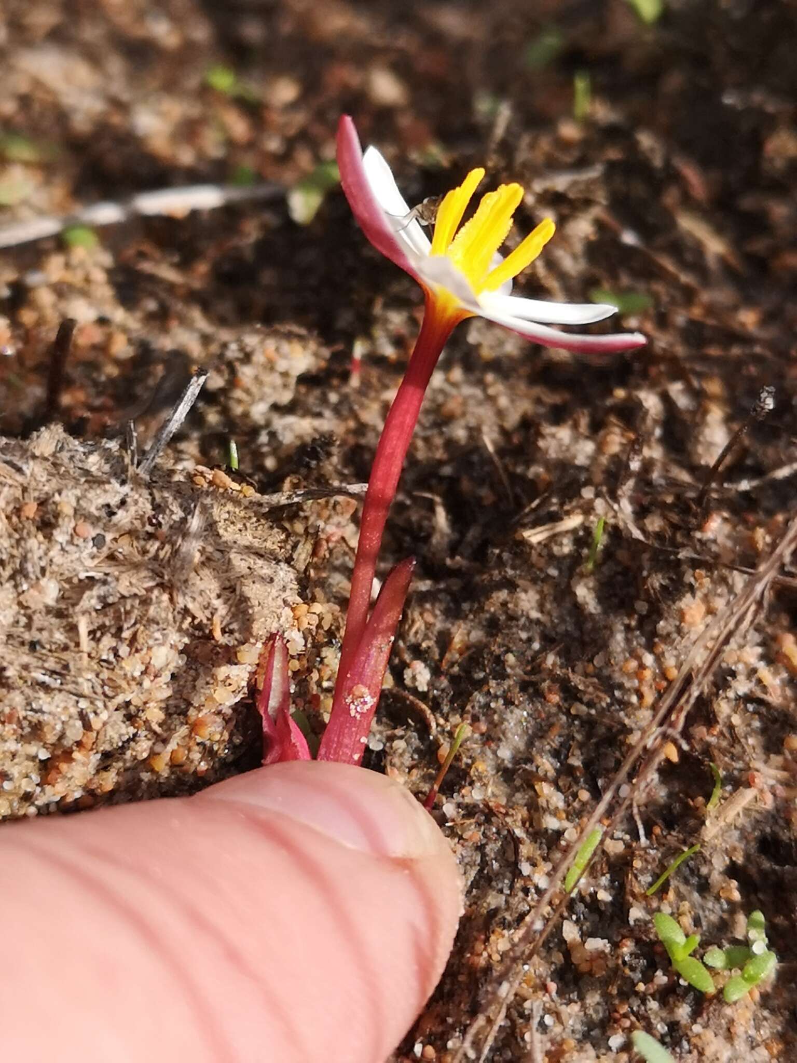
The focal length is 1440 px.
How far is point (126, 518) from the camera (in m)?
0.091
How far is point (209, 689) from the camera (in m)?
0.093
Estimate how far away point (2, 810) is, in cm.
8.9
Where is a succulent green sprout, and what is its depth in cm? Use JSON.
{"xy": [745, 960], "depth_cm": 9.0}
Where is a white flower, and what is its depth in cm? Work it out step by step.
Position in the image: (466, 252)
Edges: (338, 163), (627, 350)
Size in pixels = √((627 - 338)² + (350 - 163)²) = 344 px
Physical size ≈ 2.1 cm
Depth = focal length × physical size / size in pixels = 1440 × 2.1 / 344 = 8.8 cm
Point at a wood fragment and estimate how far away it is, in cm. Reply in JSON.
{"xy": [173, 421], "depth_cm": 9.5}
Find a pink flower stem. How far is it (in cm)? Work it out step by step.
Position in the image: (390, 476)
Edges: (333, 709), (435, 301)
Size in pixels = √((435 - 333)² + (709 - 301)²) = 421 px
Physical size ≈ 2.6 cm
Depth = focal length × physical size / size in pixels = 1440 × 2.6 / 421 = 8.9 cm
